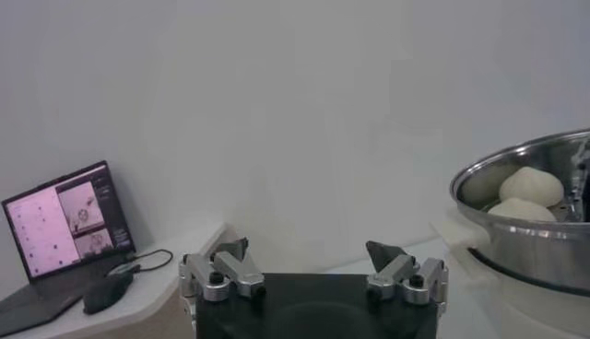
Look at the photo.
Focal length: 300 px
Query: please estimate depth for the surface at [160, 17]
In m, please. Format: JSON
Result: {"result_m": 0.715}
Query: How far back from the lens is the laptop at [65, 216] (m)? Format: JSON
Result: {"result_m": 0.812}
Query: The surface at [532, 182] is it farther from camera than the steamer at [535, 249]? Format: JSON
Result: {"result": true}
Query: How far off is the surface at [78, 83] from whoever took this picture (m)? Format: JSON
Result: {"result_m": 0.782}
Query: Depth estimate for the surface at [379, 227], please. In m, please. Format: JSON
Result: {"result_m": 0.736}
